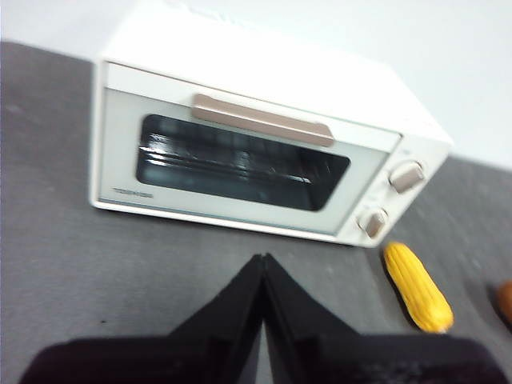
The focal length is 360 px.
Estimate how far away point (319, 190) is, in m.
0.422
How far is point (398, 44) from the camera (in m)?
0.698
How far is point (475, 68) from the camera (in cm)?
74.3
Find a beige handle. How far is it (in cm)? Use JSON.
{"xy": [206, 108], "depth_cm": 31.1}
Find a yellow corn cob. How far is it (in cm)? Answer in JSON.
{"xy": [429, 308], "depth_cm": 42.8}
